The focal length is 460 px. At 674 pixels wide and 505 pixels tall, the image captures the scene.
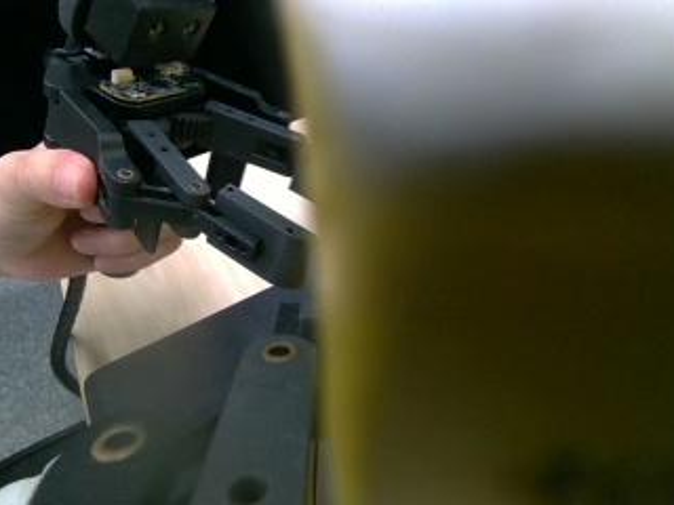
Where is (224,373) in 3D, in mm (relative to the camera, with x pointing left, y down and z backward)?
(66, 71, -269)

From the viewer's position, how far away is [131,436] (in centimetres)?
6.1

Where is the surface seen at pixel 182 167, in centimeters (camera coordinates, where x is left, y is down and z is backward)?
(5.7, -3.2, -17.0)

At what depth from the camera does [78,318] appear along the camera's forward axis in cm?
36.2

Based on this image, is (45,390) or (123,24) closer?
(123,24)

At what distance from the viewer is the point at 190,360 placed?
10.84 inches

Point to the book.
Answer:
(546, 316)

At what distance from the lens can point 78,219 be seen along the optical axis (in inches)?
8.98

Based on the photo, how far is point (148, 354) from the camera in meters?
0.281

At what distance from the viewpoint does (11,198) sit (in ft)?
0.627

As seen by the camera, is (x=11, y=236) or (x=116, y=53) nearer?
(x=116, y=53)

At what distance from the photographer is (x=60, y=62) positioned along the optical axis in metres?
0.186

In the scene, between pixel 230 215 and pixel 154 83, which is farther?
pixel 154 83

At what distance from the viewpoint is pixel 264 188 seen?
1.553ft

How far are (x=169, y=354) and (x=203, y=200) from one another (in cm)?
15.2

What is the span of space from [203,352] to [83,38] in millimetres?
177

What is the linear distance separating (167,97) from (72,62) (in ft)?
0.128

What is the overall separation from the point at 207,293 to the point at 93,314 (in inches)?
3.59
